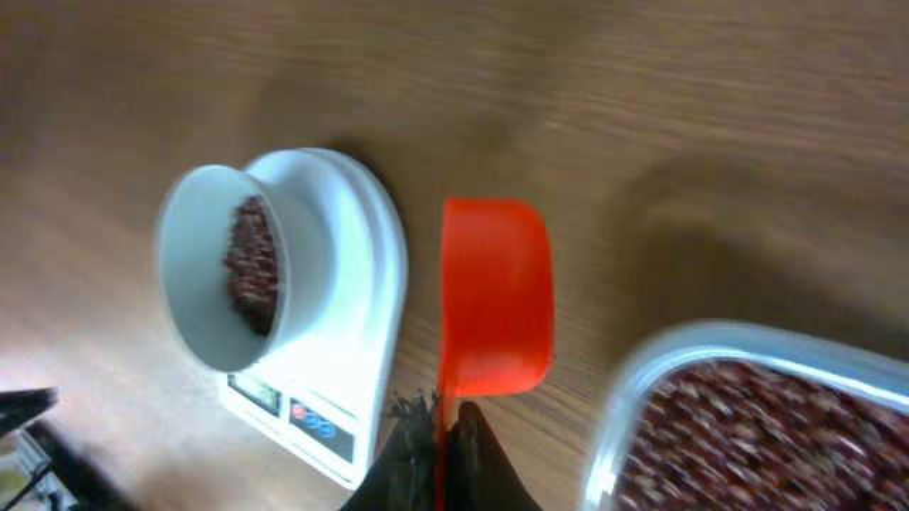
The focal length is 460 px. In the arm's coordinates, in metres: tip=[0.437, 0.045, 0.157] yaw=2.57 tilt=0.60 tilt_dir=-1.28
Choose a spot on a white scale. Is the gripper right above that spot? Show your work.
White scale: at (307, 395)
Going straight down, the gripper lands at: (599, 307)
Error right in the image ~ -0.195 m
Error up in the image ~ -0.076 m
Image right, in the arm's axes = (cos(yaw), sin(yaw)) = (cos(2.57), sin(2.57)) = (-0.841, 0.541)
Image up, in the arm's axes = (-sin(yaw), cos(yaw)) = (-0.541, -0.841)
Move = error right * image right + error up * image up = -0.195 * (-0.841, 0.541) + (-0.076) * (-0.541, -0.841) = (0.205, -0.042) m
Goal = tip + move = (0.437, 0.045) + (0.205, -0.042) = (0.642, 0.003) m
Length of the move = sqrt(0.205**2 + (-0.042)**2) = 0.209 m
Lined up (within 0.02 m)? 0.209 >= 0.02, so no
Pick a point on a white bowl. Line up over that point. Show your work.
White bowl: at (206, 196)
Going straight down, the gripper lands at: (599, 307)
Error right in the image ~ -0.228 m
Error up in the image ~ 0.060 m
Image right, in the arm's axes = (cos(yaw), sin(yaw)) = (cos(2.57), sin(2.57)) = (-0.841, 0.541)
Image up, in the arm's axes = (-sin(yaw), cos(yaw)) = (-0.541, -0.841)
Move = error right * image right + error up * image up = -0.228 * (-0.841, 0.541) + 0.060 * (-0.541, -0.841) = (0.159, -0.174) m
Goal = tip + move = (0.437, 0.045) + (0.159, -0.174) = (0.596, -0.129) m
Length of the move = sqrt(0.159**2 + (-0.174)**2) = 0.236 m
Lined up to begin with (within 0.02 m)? 0.236 >= 0.02, so no
